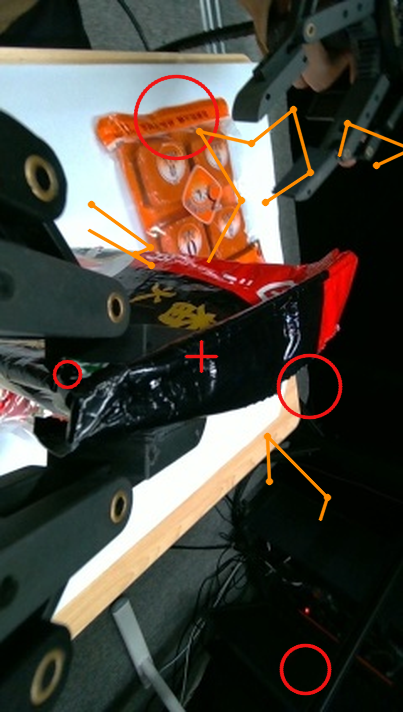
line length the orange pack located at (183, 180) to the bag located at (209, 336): 349 millimeters
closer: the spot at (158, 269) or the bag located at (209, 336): the bag located at (209, 336)
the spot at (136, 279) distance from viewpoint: 177 millimeters
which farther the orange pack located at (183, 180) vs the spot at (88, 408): the orange pack located at (183, 180)
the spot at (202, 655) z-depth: 1778 millimeters
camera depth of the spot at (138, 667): 1459 millimeters
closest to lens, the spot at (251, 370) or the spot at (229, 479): the spot at (251, 370)
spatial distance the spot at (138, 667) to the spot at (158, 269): 1836 millimeters
